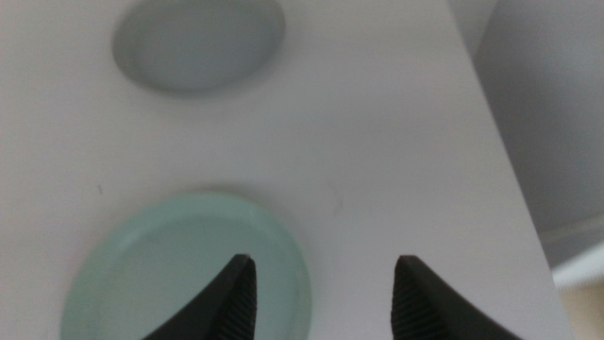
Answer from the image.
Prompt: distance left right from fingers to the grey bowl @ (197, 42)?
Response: The side-to-side move that centers the gripper on the grey bowl is 12 centimetres to the left.

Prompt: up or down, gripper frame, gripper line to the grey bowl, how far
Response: Viewed through the wrist-mounted camera, the grey bowl is displaced vertically from the gripper's boresight by 4 centimetres up.

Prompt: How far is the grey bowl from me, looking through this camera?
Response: The range from the camera to the grey bowl is 46 centimetres.

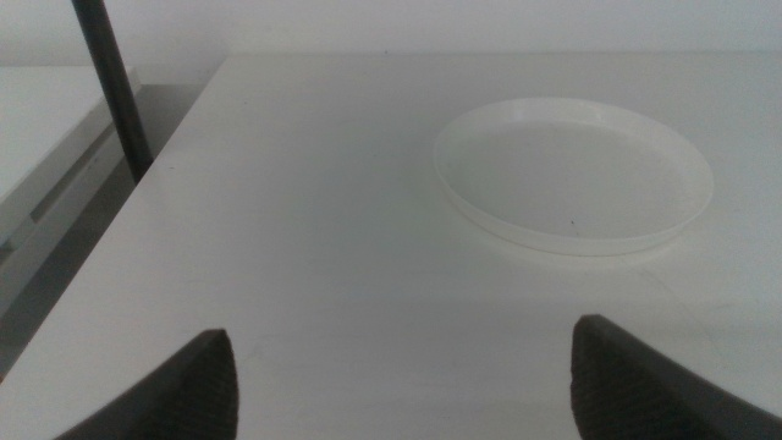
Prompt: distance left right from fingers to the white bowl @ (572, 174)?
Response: The side-to-side move that centers the gripper on the white bowl @ (572, 174) is 13 centimetres to the right.

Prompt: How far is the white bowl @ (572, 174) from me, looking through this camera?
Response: The range from the camera to the white bowl @ (572, 174) is 40 centimetres.

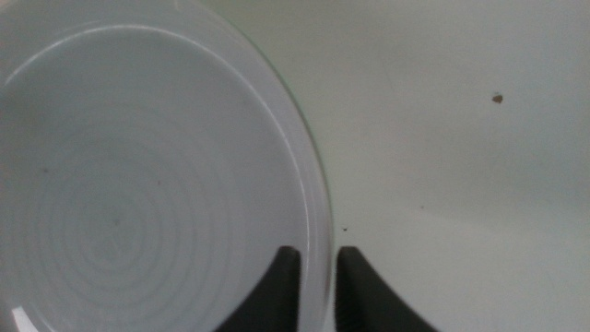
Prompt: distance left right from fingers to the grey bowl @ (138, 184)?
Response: The side-to-side move that centers the gripper on the grey bowl @ (138, 184) is 7 centimetres to the left.

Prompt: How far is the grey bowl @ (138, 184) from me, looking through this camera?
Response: The range from the camera to the grey bowl @ (138, 184) is 17 centimetres.

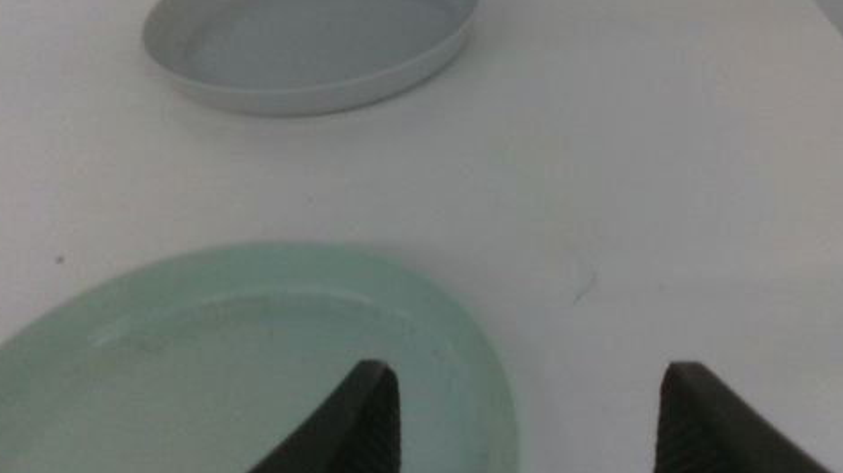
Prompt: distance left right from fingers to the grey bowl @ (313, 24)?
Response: The side-to-side move that centers the gripper on the grey bowl is 11 centimetres to the left.

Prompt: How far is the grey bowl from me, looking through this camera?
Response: The range from the camera to the grey bowl is 48 centimetres.

